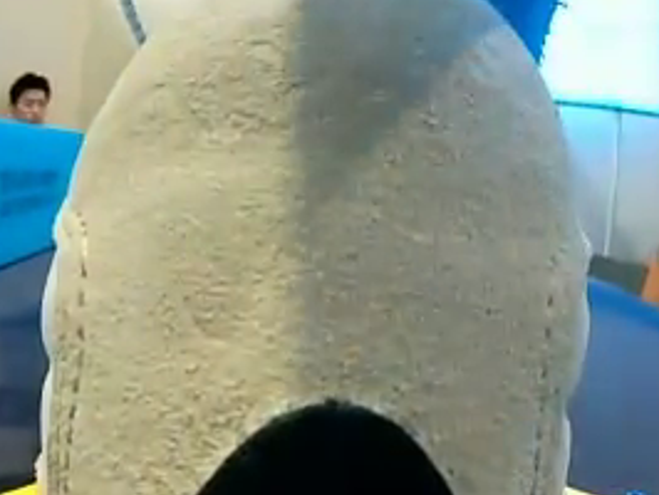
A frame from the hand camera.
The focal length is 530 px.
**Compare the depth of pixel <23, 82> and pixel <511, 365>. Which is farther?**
pixel <23, 82>

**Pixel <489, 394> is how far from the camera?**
0.061 m

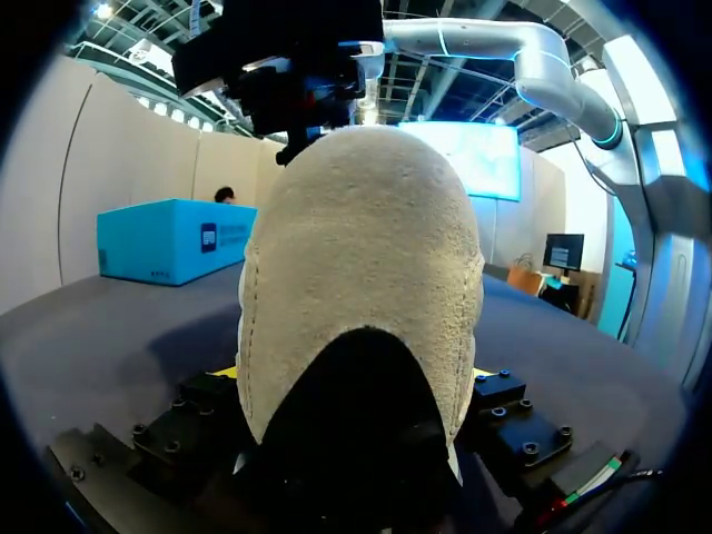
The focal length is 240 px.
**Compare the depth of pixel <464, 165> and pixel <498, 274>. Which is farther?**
pixel <464, 165>

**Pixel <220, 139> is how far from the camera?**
1.917 m

